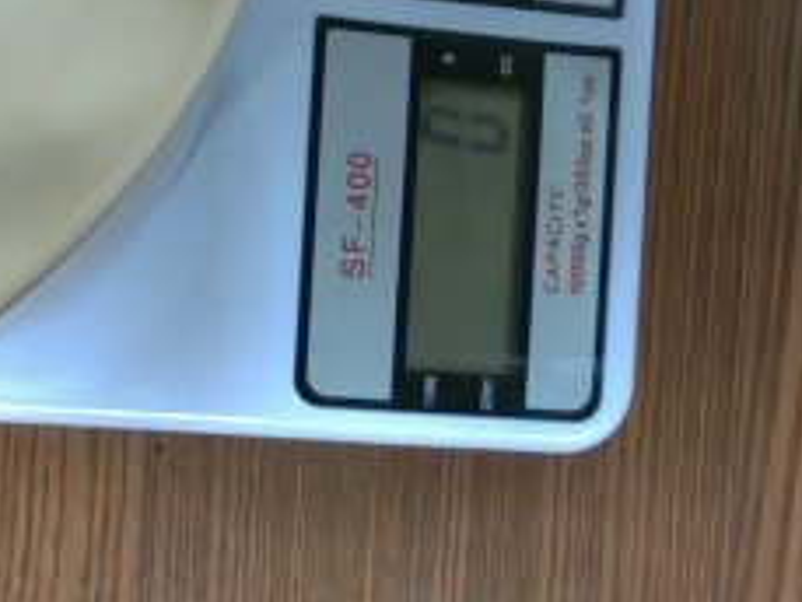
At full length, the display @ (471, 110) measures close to 0.052 meters.
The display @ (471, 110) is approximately 0.019 meters in width.
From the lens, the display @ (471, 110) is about 0.202 meters away.
